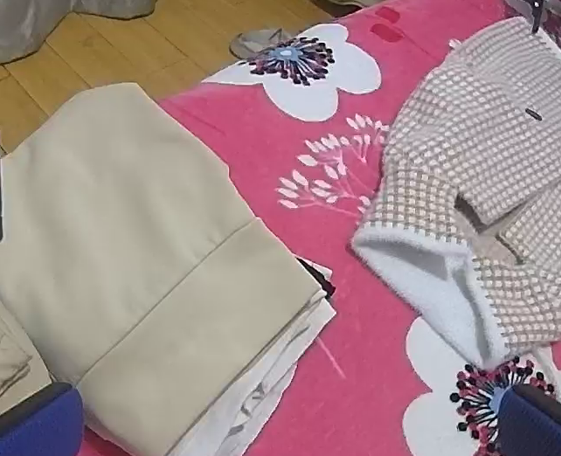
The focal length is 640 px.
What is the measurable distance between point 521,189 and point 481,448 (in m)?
0.352

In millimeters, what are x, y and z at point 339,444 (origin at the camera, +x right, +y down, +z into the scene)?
(52, 192, 557)

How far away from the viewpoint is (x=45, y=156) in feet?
1.845

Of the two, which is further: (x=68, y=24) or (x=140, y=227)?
(x=68, y=24)

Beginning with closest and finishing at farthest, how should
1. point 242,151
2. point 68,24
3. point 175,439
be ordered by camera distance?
point 175,439
point 242,151
point 68,24

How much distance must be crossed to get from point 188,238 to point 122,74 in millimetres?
1038

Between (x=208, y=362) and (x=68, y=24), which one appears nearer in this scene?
(x=208, y=362)

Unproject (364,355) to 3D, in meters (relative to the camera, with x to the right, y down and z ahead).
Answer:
(0.081, 0.122, 0.614)

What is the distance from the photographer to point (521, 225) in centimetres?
75.4

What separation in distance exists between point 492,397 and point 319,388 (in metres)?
0.179

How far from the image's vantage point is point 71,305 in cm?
48.0

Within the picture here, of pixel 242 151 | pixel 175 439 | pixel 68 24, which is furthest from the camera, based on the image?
pixel 68 24

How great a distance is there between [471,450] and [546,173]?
412 mm

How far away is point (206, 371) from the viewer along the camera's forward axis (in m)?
0.498

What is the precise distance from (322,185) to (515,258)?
243 millimetres

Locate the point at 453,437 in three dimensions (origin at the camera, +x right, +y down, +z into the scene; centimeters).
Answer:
(16.4, 19.8, 58.0)

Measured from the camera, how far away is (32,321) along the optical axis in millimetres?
466

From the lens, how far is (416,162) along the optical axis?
734mm

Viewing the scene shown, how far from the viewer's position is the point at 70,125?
0.581 metres

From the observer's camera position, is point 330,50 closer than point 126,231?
No

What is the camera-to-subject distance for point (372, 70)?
86.6 centimetres

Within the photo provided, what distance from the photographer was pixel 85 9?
60.99 inches

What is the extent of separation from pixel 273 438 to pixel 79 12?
1.345 metres
